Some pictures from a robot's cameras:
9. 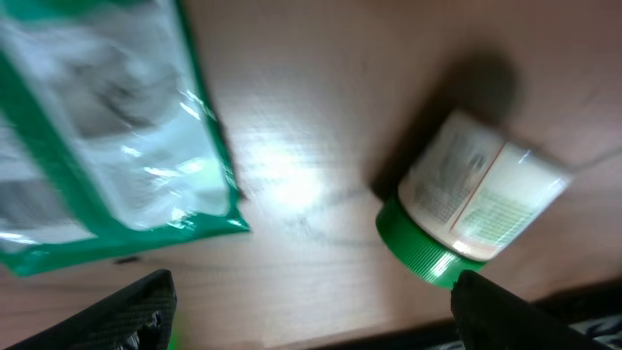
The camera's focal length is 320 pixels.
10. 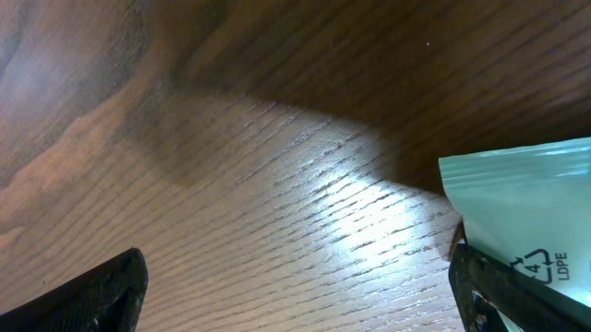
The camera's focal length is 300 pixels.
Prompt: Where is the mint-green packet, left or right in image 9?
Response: left

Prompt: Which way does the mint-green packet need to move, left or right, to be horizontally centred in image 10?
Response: left

